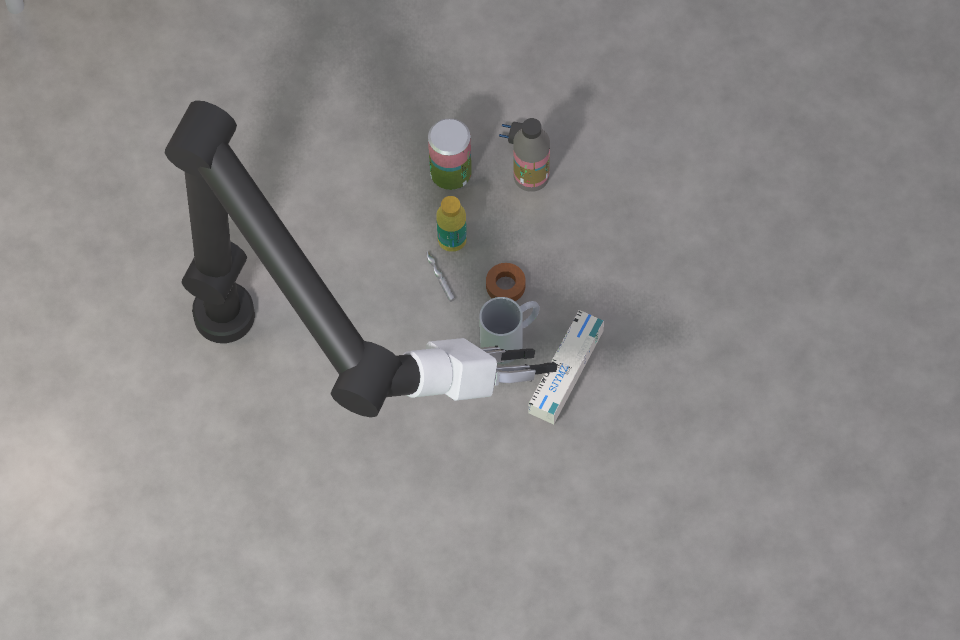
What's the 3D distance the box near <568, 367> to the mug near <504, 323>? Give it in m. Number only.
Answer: 0.13
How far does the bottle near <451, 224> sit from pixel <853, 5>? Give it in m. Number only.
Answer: 0.80
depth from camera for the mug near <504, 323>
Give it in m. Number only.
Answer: 4.37
